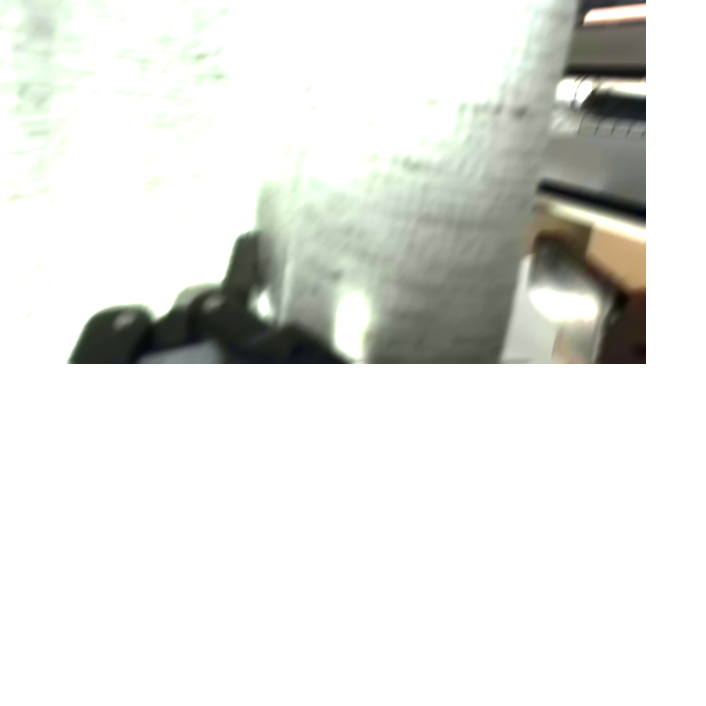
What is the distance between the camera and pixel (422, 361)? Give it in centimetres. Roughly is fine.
around 10 cm
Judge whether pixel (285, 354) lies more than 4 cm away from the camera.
yes
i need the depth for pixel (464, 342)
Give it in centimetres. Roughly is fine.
around 10 cm
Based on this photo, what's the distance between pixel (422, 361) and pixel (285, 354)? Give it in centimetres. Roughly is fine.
around 3 cm
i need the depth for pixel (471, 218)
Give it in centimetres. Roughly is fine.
around 10 cm
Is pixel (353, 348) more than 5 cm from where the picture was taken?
yes
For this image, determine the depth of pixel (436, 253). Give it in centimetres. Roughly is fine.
around 10 cm
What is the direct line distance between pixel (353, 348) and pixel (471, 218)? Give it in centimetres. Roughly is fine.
around 4 cm
